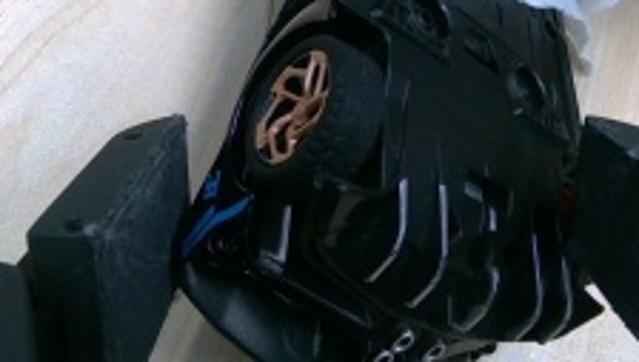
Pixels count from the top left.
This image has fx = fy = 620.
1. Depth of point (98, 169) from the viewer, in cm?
7.9 centimeters
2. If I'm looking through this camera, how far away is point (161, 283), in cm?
8.5 centimeters
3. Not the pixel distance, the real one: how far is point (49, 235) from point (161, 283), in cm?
2.2 centimeters
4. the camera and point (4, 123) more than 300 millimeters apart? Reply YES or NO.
NO
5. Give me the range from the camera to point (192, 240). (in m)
0.086 meters
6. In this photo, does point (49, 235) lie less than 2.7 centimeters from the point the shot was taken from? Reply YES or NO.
NO
